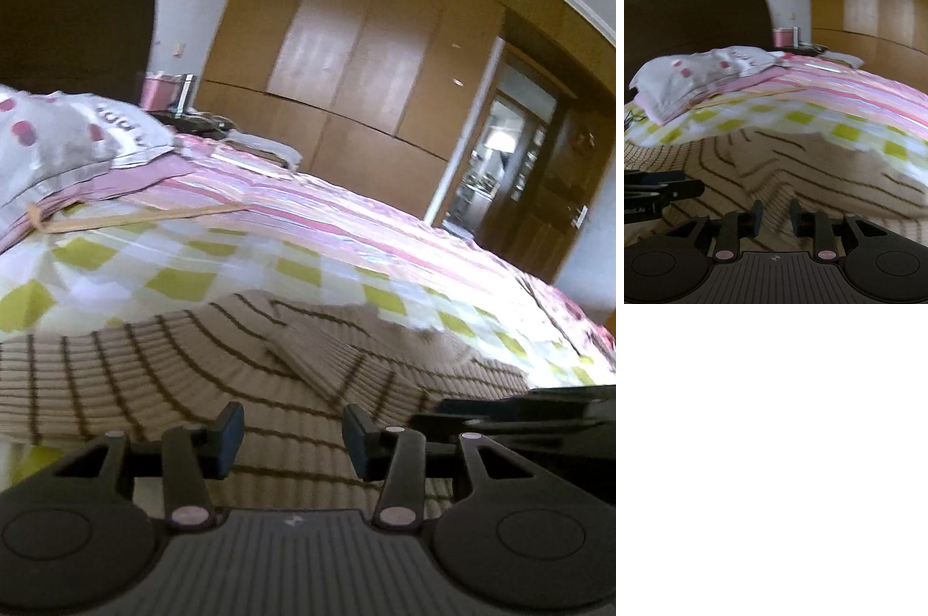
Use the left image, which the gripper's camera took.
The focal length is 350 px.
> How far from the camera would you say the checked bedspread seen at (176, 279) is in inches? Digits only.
12.7
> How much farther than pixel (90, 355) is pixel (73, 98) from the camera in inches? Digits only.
10.3
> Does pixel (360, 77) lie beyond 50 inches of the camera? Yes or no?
Yes.
